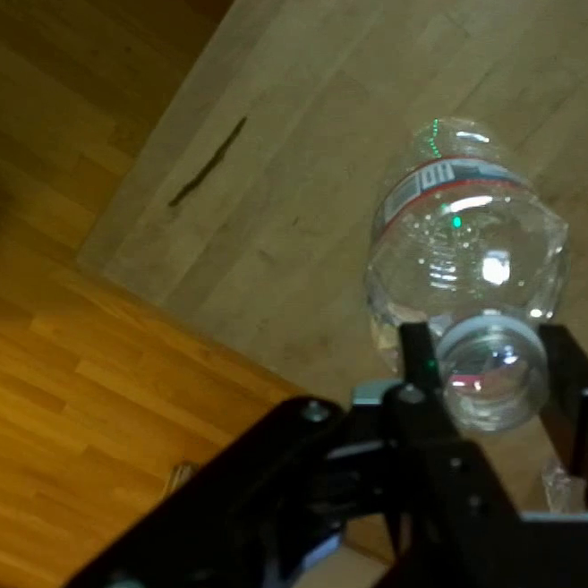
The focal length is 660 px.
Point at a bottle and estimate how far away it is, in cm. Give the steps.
Position in the image: (465, 274)
Edge pixels: (369, 258), (561, 289)
Size in the image = sqrt((561 - 369)**2 + (289 - 258)**2) = 194 px
Physical size ~ 5.6 cm
Depth = focal length * physical size / size in the image = 660 * 5.6 / 194 = 19.1 cm
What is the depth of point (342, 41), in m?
0.376
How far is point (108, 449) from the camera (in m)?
1.889
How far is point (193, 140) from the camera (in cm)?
41.0
